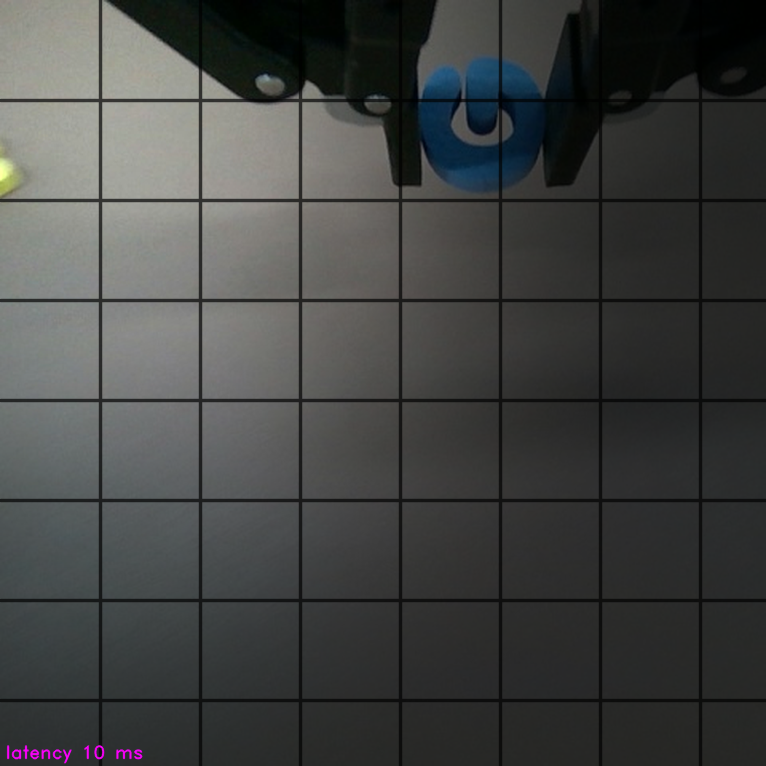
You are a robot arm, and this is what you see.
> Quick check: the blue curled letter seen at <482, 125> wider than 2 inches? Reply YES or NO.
NO
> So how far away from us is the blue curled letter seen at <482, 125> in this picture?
About 5.6 inches
